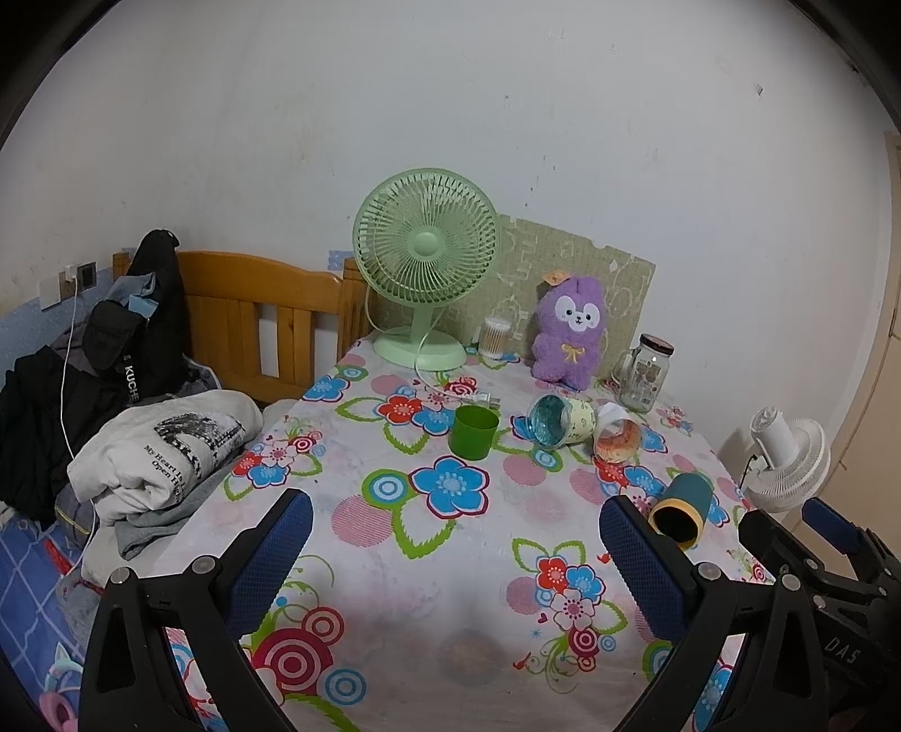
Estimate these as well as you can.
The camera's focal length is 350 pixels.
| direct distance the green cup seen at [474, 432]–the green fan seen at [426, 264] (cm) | 25.2 |
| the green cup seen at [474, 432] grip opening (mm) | 49 |
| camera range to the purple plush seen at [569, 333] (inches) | 24.1 |
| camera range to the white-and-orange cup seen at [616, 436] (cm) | 43.8 |
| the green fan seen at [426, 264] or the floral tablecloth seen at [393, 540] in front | floral tablecloth |
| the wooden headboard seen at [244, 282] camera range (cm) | 67.9 |
